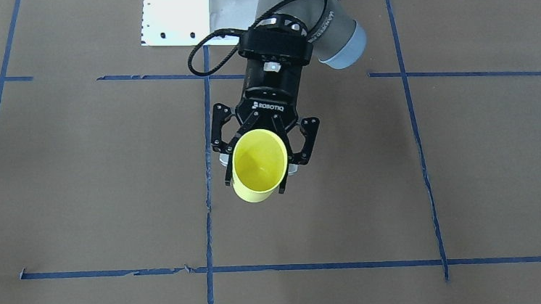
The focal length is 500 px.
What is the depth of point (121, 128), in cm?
93.7
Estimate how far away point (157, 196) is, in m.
0.884
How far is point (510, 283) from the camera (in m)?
0.848
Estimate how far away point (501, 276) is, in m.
0.852
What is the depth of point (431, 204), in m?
0.903
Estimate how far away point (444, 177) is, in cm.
92.7
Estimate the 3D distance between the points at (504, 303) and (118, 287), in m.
0.639
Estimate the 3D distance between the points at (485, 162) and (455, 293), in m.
0.270
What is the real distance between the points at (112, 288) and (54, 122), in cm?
34.4
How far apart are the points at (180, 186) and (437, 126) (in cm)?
51.1
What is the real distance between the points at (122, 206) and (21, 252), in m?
0.182
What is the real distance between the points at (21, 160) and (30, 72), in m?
0.196
